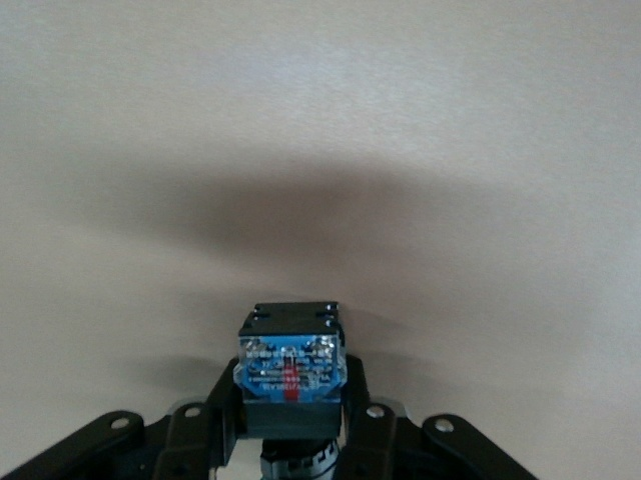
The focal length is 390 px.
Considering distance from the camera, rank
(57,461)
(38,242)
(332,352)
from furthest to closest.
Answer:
(38,242), (332,352), (57,461)

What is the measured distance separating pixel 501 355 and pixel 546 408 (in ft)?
0.104

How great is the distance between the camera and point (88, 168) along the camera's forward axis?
0.140 m

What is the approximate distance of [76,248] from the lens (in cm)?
14.7

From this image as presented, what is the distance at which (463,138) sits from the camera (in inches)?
5.26

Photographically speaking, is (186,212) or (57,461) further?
(186,212)

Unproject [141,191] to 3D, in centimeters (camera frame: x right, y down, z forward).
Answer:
(-6.6, -1.8, 14.1)

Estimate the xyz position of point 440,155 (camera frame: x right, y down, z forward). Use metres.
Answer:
(0.041, -0.030, 0.135)

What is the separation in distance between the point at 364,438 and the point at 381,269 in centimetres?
6.1

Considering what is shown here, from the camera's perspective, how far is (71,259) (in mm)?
148

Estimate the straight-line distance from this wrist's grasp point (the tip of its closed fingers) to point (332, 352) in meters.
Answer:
0.047

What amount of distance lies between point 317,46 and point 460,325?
4.48 inches

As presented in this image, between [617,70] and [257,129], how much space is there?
0.399ft

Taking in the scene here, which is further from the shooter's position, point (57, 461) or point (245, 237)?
point (245, 237)

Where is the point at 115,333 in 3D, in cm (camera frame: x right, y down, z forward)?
(-8.3, 3.7, 15.5)

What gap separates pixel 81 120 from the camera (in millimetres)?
136

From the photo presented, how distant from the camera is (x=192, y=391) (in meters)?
0.160

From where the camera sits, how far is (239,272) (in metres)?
0.147

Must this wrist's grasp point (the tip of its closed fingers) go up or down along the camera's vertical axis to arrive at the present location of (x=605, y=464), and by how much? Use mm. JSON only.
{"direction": "down", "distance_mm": 34}

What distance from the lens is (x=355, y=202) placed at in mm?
140

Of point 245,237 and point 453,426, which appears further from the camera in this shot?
point 245,237

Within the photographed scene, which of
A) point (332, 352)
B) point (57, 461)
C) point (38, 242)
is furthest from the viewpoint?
point (38, 242)

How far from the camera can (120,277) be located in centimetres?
14.9

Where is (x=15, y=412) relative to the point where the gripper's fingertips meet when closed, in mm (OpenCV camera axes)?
(-121, 14, 1)

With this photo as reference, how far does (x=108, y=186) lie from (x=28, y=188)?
3.0 centimetres

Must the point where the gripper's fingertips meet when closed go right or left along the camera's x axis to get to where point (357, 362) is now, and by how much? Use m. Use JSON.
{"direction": "right", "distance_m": 0.024}

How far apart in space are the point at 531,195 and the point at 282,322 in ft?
0.324
